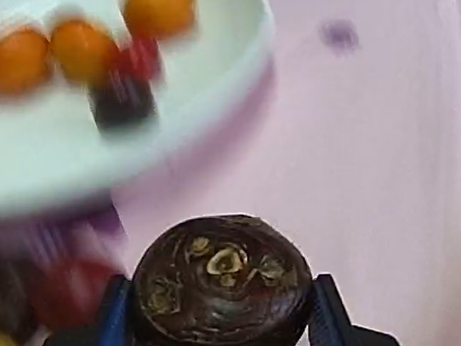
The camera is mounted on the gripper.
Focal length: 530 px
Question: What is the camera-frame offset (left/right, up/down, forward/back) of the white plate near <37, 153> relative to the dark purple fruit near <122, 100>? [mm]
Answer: 49 mm to the left / 26 mm down / 14 mm forward.

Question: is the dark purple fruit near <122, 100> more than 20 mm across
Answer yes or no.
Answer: Yes.

